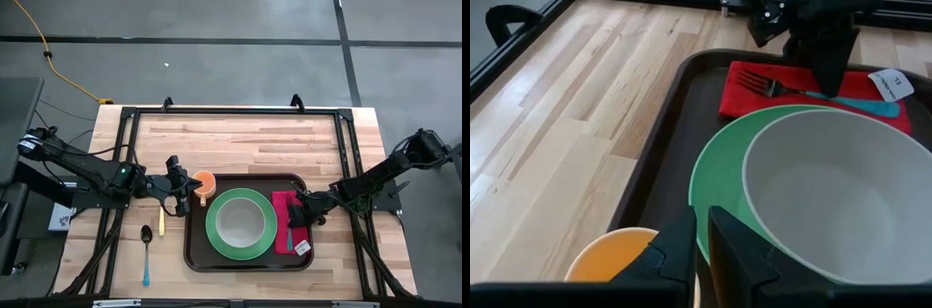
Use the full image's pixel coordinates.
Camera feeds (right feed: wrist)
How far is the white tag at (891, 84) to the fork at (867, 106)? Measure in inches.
1.7in
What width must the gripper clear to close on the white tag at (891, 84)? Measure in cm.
4.0cm
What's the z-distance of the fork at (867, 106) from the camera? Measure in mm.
394mm
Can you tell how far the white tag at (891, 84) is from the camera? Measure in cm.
39.8cm
